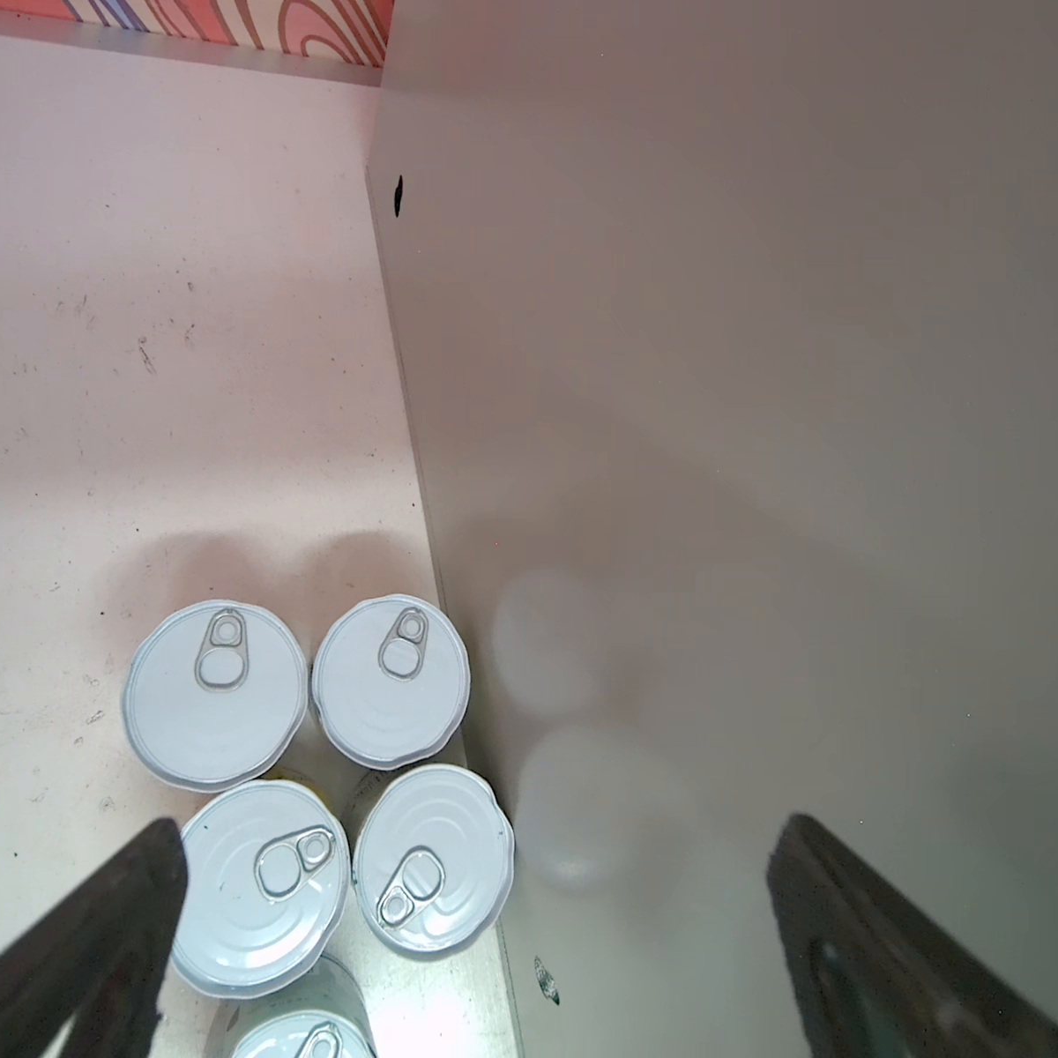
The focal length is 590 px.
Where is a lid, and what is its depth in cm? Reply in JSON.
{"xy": [214, 696], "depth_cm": 25.6}
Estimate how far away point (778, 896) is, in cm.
9.4
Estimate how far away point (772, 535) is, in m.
0.128
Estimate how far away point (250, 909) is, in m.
0.241
